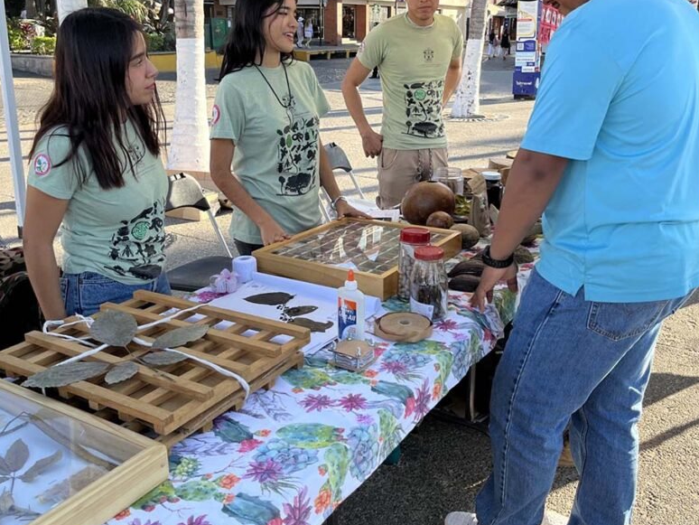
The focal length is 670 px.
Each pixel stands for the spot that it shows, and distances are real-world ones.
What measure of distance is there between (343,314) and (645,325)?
728 mm

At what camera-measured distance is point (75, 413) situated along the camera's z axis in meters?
1.25

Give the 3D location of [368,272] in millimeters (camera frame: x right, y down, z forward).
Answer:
(57, 30, 2073)

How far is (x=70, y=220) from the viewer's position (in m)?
1.88

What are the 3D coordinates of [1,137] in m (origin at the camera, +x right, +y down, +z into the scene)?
(-5.06, -1.82, 9.83)

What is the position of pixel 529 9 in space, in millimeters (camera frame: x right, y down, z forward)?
(3638, -5106, 13356)

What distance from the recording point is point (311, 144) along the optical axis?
2.56m

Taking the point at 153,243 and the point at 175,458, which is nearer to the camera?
the point at 175,458

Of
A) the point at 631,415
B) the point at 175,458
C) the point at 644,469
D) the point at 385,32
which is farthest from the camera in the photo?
the point at 385,32

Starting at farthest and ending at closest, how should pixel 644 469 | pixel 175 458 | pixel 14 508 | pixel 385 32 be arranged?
pixel 385 32, pixel 644 469, pixel 175 458, pixel 14 508

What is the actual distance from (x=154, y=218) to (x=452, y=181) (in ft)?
4.76

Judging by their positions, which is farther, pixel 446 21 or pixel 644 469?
pixel 446 21

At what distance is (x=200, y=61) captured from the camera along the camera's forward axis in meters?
6.60

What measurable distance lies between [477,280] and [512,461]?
59 cm

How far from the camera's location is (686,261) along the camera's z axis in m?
1.52

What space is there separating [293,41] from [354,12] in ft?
122

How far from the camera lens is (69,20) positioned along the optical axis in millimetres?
1799

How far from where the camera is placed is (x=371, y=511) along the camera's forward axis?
8.23ft

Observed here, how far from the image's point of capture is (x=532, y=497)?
1828 millimetres

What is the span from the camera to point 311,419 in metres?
1.42

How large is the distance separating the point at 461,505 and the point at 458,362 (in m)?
0.99

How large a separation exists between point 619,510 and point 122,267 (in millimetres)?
1564

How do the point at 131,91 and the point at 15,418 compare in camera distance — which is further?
the point at 131,91
